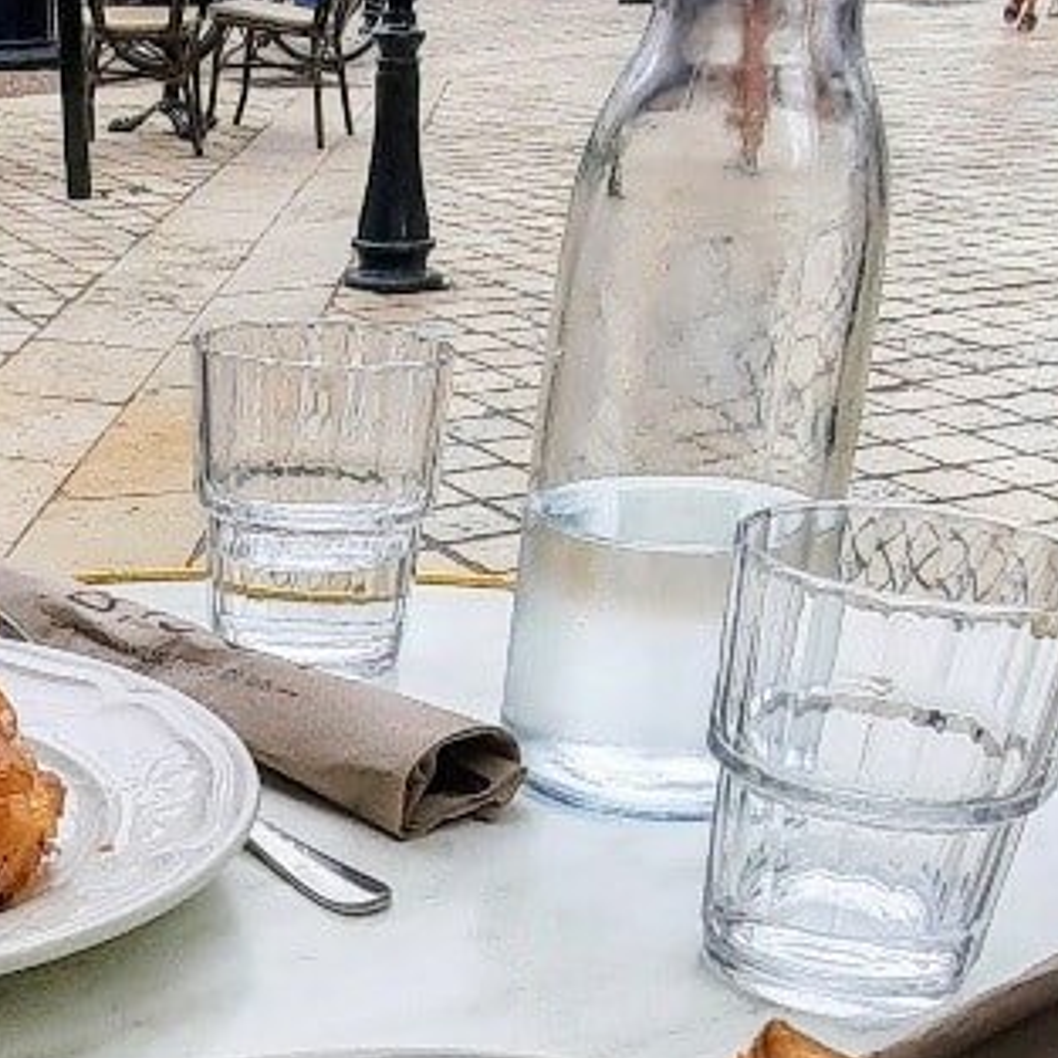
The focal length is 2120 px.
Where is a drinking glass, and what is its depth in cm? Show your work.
Location: (883, 745)
Opposite edges: (806, 1012), (958, 515)
Apparent size = sqrt((958 - 806)^2 + (1012 - 515)^2) = 520 px
Physical size: about 9.7 cm
Distance from the camera = focal length * physical size / apparent size = 2120 * 9.7 / 520 = 39.5 cm
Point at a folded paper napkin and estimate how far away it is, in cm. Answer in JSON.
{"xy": [282, 708], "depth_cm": 45.5}
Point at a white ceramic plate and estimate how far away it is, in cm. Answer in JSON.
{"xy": [79, 904], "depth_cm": 38.8}
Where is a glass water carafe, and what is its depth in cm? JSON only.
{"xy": [704, 305], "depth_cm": 45.4}
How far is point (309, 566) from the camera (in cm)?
52.0
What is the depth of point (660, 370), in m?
0.461
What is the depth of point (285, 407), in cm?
51.1
